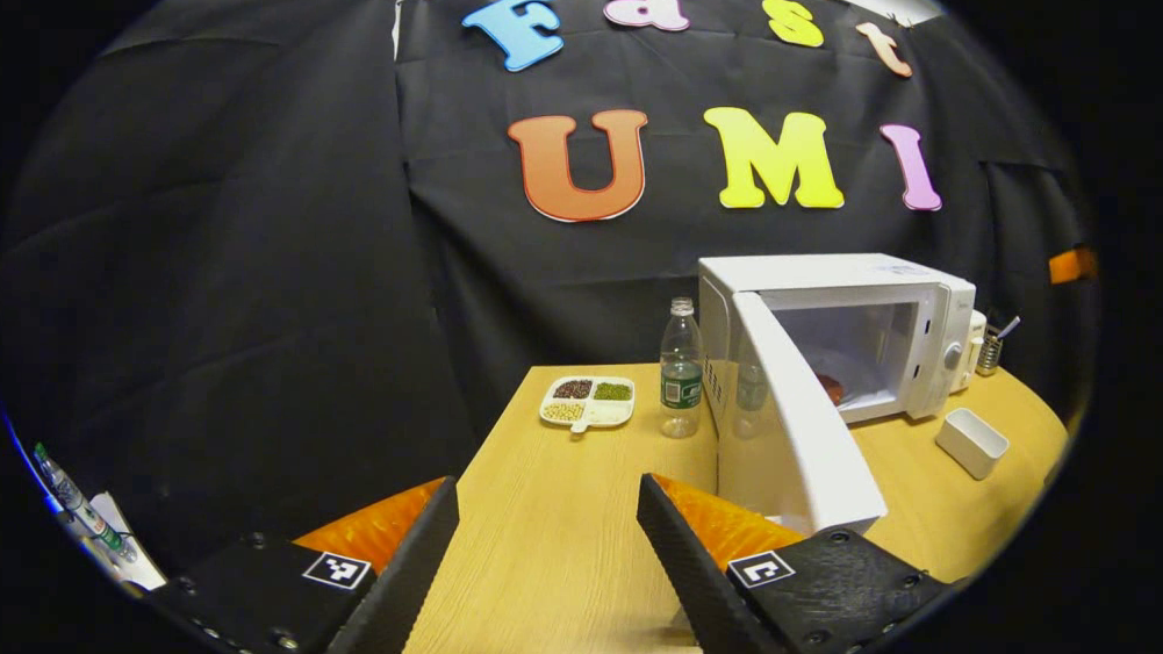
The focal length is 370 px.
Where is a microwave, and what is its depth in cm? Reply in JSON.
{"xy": [856, 318], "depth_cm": 46.6}
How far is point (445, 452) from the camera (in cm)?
81.3
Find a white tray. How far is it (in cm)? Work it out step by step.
Position in the image: (603, 414)
Edge pixels: (540, 403), (634, 403)
Span in pixels = 634 − 540 = 94 px
Actual span ≈ 15.2 cm
Depth = focal length × actual span / span in pixels = 370 × 15.2 / 94 = 59.8 cm
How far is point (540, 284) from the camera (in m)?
0.780
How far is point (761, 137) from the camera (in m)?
0.661
